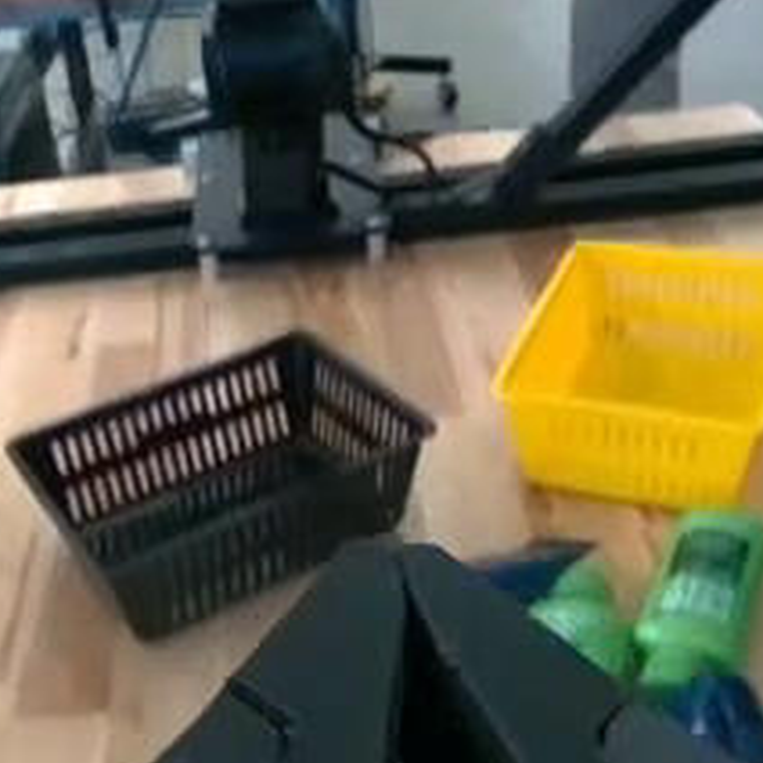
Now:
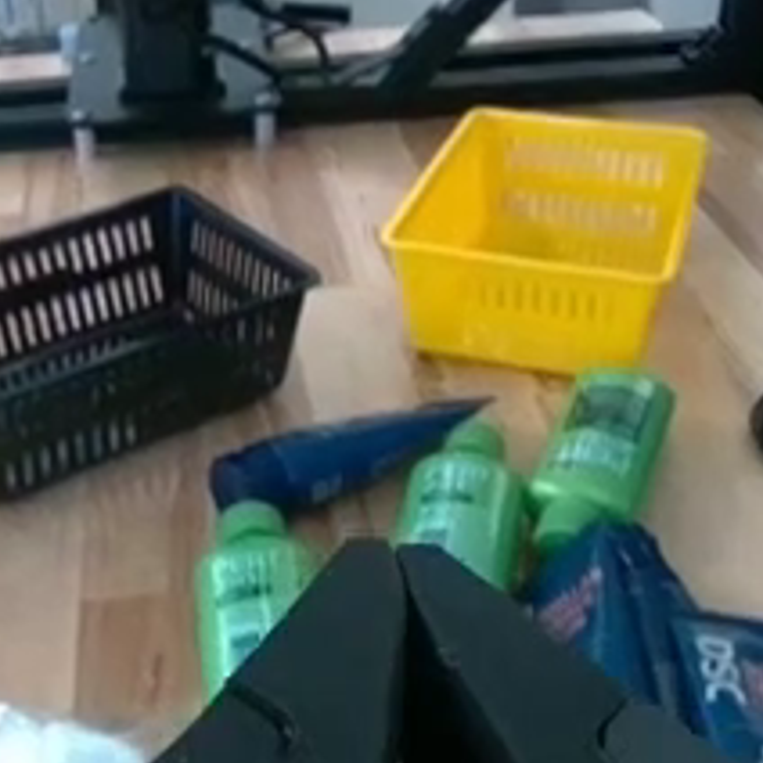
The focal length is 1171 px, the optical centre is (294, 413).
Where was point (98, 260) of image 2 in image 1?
[230, 402]
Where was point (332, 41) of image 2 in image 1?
[438, 150]
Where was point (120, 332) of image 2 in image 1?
[250, 467]
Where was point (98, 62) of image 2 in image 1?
[219, 184]
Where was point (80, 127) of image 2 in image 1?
[205, 253]
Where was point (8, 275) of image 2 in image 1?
[151, 420]
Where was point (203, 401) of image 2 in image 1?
[330, 539]
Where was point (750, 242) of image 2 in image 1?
out of view
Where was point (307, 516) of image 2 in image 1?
hidden
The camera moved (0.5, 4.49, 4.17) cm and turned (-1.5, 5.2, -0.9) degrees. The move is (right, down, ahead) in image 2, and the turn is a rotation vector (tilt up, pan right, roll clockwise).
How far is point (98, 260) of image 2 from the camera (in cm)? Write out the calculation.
Same point in image 1: (230, 402)
Lens distortion: small
With the camera's turn undone = (230, 402) rotated by (1.5, -5.2, 0.9) degrees = (123, 369)
Parallax in y = 369 - 260 = 109 px
Pixels from centre = 369 - 413 = -44 px
Depth = (focal length * move down - pixels from centre * move ahead) / parallax = (1171 * 4.49 - (-44) * 4.17) / 109 = (5257.79 - (-183.48)) / 109 = 5441.27 / 109 = 49.9 cm
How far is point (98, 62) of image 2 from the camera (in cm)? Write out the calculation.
Same point in image 1: (219, 184)
Lens distortion: small
With the camera's turn undone = (219, 184) rotated by (1.5, -5.2, 0.9) degrees = (115, 148)
Parallax in y = 148 - 62 = 86 px
Pixels from centre = 148 - 413 = -265 px
Depth = (focal length * move down - pixels from centre * move ahead) / parallax = (1171 * 4.49 - (-265) * 4.17) / 86 = (5257.79 - (-1105.05)) / 86 = 6362.84 / 86 = 74.0 cm
